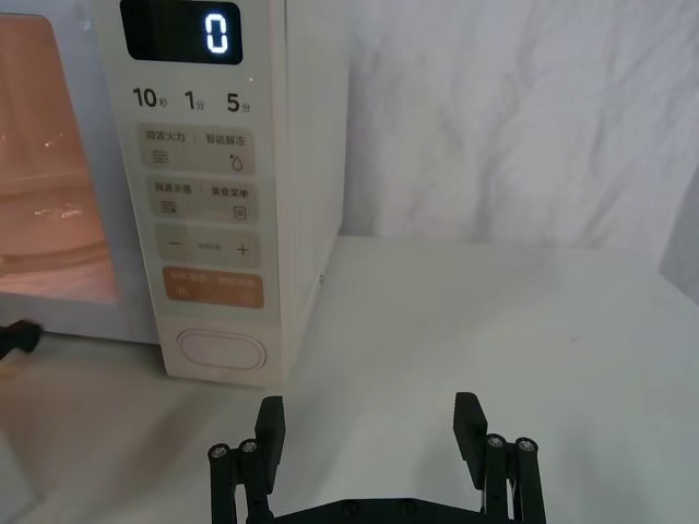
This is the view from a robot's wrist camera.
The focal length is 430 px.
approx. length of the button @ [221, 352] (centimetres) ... 6
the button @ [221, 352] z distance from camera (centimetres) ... 27
